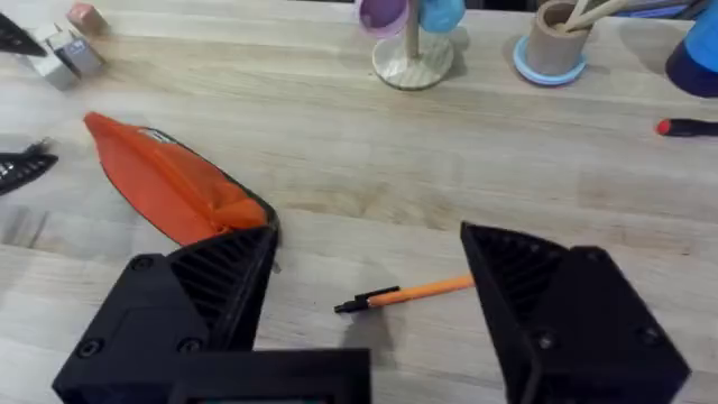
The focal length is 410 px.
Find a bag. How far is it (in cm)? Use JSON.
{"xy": [174, 183], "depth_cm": 36.8}
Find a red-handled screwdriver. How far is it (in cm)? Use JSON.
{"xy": [686, 127], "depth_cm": 42.2}
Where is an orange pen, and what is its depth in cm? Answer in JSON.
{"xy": [406, 294], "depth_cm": 38.3}
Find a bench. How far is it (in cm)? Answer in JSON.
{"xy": [336, 157], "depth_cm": 46.4}
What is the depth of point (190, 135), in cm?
50.0
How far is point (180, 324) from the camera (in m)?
0.114
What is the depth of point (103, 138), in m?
0.421
